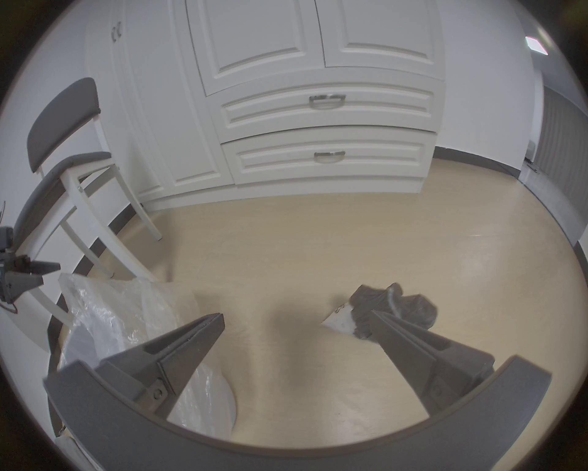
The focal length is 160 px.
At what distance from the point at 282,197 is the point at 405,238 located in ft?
1.606

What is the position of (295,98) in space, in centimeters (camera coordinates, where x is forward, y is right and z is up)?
(39.1, 0.6, 41.7)

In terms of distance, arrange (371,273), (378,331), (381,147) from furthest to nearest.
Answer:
(381,147) → (371,273) → (378,331)

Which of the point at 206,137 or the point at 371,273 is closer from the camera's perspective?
the point at 371,273

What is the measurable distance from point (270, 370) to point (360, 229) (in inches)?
17.01

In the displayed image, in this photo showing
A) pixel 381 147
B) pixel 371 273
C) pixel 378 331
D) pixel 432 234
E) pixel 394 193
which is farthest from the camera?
pixel 394 193

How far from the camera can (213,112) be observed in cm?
43.3

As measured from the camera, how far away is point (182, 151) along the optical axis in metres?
0.542

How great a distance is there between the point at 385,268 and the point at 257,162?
55.6 centimetres

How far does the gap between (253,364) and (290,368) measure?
0.074 metres

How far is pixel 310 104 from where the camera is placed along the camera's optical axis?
15.70 inches

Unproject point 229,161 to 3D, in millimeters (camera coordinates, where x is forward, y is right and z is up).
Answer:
(572, -255, 296)

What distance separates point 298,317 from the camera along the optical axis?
31.2 cm

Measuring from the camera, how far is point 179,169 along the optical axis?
0.609 metres

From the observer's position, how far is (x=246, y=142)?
0.511 meters

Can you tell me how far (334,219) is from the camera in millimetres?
519

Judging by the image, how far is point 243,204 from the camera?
26.68 inches

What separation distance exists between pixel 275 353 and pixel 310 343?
0.071 metres

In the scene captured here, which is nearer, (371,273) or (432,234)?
(371,273)

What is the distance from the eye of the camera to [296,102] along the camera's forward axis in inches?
15.70

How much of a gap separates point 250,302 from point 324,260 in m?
0.212

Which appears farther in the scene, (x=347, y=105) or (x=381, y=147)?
(x=381, y=147)

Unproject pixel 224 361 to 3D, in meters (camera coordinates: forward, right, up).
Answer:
(0.257, -0.144, -0.258)
